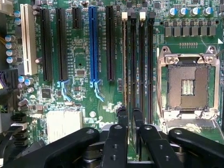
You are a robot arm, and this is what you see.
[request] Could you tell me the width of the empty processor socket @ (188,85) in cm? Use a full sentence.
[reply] A grasp on the empty processor socket @ (188,85) requires a jaw opening of about 4.8cm.
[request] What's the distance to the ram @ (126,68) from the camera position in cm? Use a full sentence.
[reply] The ram @ (126,68) lies at roughly 21.5cm from the camera.
